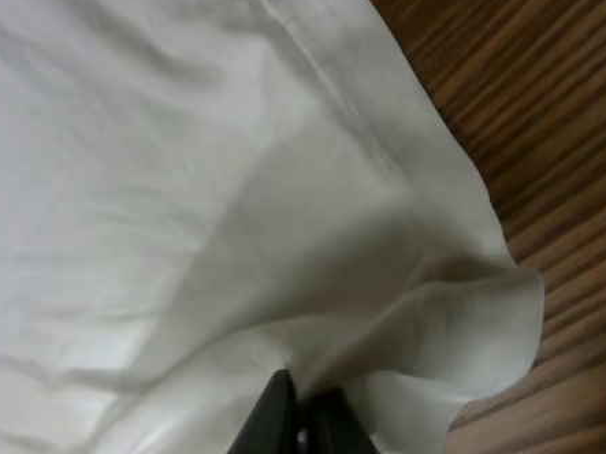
[request] So which is further, the point at (408,100) or the point at (244,110)?
(a) the point at (244,110) (b) the point at (408,100)
[reply] a
[request] how far the point at (487,345) from the point at (96,226)
(a) 112 millimeters (b) 184 millimeters
[reply] b
[request] the depth at the point at (487,345)?
(a) 38 millimeters (b) 146 millimeters (c) 19 millimeters (d) 75 millimeters
[reply] b
[request] From the camera, how far is the point at (96,226)?
(a) 106 millimeters (b) 221 millimeters
[reply] b
